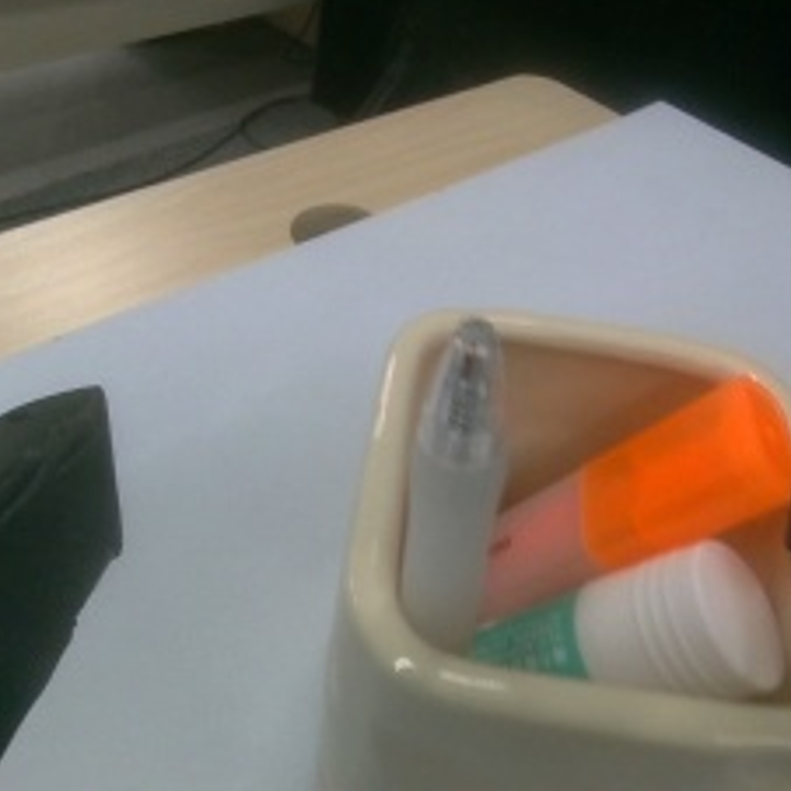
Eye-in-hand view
### Is the grey pen nearer the camera than the orange highlighter, or is it the reverse?
The grey pen, by the look of it.

### How wide does the hand have to open to take the grey pen?
Somewhere near 0.4 inches.

